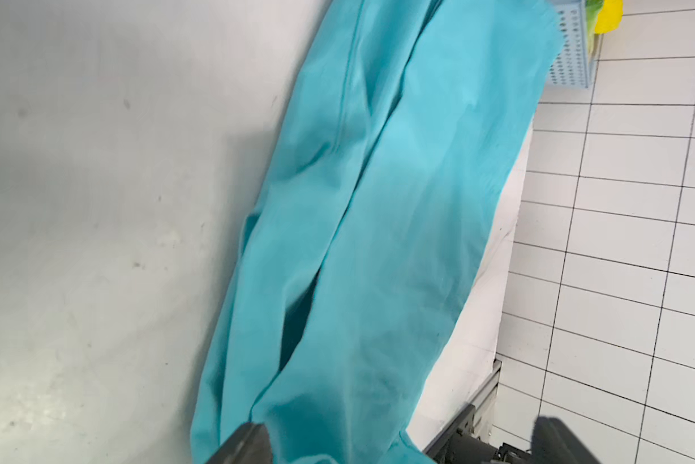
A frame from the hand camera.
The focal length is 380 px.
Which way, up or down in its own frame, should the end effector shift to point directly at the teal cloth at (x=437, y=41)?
It's up in the gripper's frame.
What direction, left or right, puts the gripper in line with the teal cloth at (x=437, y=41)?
The answer is right.
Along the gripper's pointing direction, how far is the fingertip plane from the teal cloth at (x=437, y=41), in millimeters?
About 223 mm, forward only.
